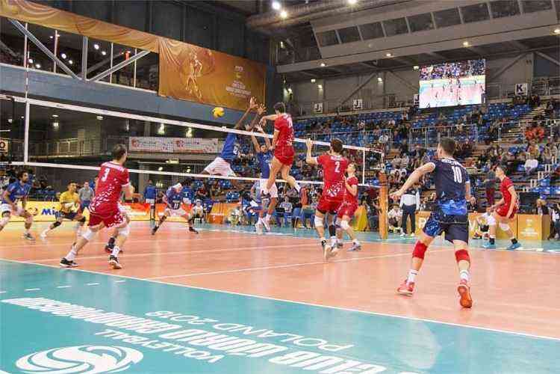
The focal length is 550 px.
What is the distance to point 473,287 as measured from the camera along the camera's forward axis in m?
6.36

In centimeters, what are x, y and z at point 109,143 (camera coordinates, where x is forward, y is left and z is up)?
(3519, 1101, 282)

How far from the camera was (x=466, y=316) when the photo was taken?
459 centimetres

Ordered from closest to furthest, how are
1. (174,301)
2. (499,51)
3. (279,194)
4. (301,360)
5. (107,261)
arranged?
(301,360)
(174,301)
(107,261)
(279,194)
(499,51)

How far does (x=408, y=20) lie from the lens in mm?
29984

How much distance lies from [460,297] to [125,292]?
3316 millimetres

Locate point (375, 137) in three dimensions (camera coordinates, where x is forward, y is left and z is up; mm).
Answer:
(31750, -5589, 2892)

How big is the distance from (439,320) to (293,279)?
253 centimetres

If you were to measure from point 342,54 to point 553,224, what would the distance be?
1903 cm

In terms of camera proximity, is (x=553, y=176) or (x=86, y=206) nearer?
(x=86, y=206)

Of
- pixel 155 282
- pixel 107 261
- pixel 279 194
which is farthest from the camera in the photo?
pixel 279 194

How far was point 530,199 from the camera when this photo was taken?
19719 millimetres

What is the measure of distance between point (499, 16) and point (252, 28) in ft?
48.8

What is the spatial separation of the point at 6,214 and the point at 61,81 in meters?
17.5

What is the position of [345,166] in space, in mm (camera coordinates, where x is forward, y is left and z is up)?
(9586, -1149, 361)

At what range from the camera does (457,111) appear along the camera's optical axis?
104 feet

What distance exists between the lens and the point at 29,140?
38.3 m

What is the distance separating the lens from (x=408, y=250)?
38.8ft

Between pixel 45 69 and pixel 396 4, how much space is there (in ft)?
61.8

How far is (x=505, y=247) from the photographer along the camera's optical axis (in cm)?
1362

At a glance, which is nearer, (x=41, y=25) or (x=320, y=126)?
(x=41, y=25)

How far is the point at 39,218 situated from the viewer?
2288 cm

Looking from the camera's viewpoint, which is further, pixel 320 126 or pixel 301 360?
pixel 320 126
